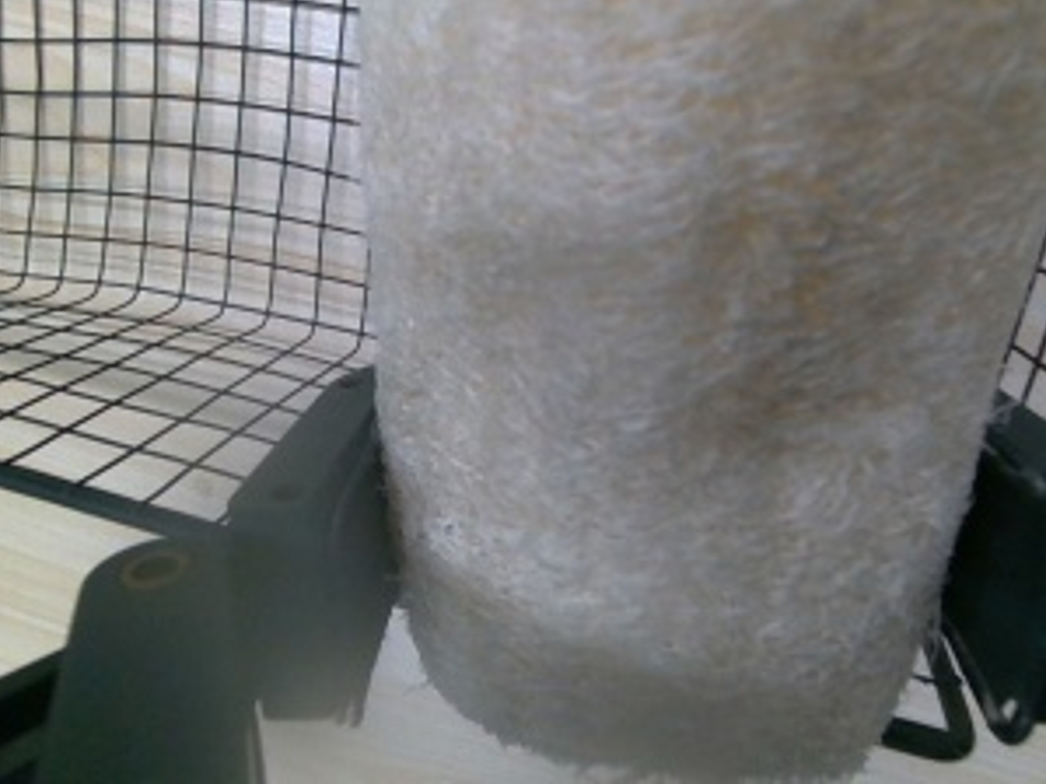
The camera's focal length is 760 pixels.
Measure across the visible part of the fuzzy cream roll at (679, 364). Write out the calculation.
Real size ~ 5.4 cm
Opposite edges: (376, 364), (998, 364)
Apparent size = 998 - 376 = 622 px
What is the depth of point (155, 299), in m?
0.207
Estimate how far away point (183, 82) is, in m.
0.190
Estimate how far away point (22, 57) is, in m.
0.199
